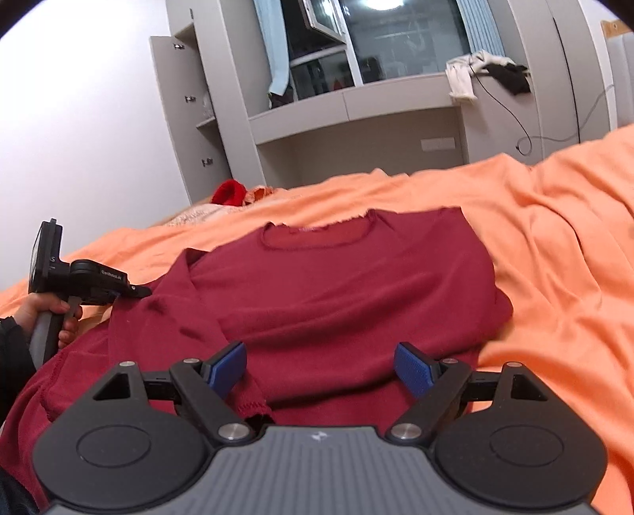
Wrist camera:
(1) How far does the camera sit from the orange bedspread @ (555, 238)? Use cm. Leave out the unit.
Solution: 22.1
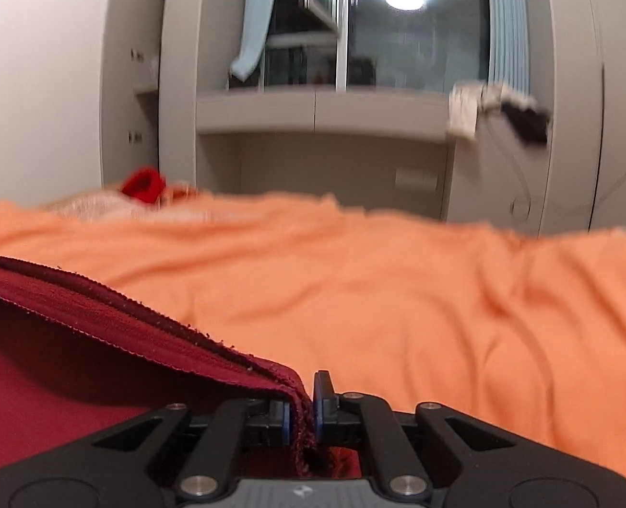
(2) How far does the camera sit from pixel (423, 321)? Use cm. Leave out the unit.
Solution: 28.4
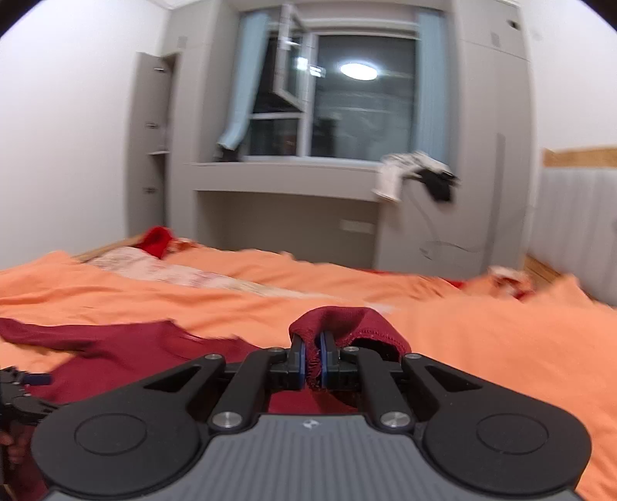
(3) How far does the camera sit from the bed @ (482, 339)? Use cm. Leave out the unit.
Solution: 40.5
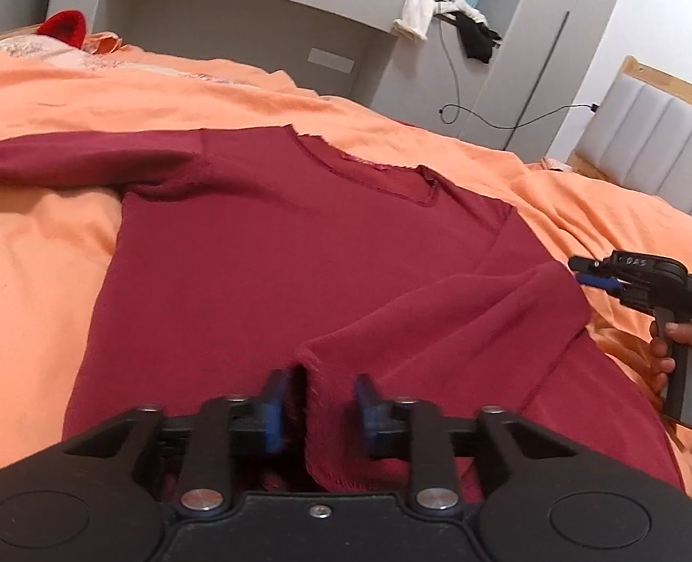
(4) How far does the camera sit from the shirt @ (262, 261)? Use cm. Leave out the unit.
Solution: 23.8
